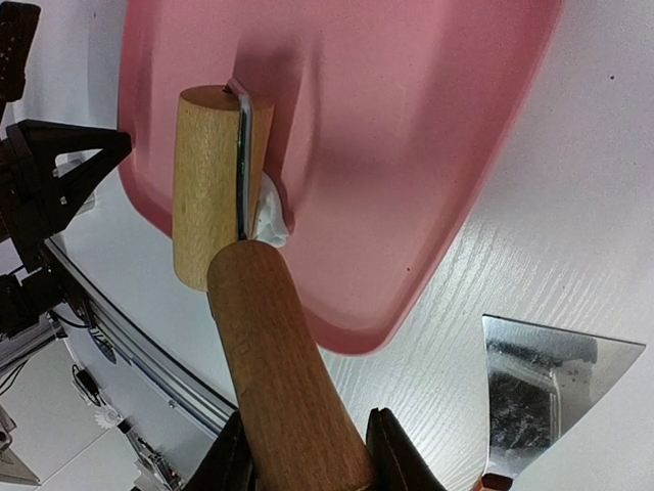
Input: the camera and the surface at (86,146) more than 45 centimetres apart? (Y/N)
Output: N
Input: the camera and the surface at (222,188) more than 20 centimetres apart? (Y/N)
Output: N
Input: the camera and the surface at (499,396) more than 7 centimetres apart? (Y/N)
Output: Y
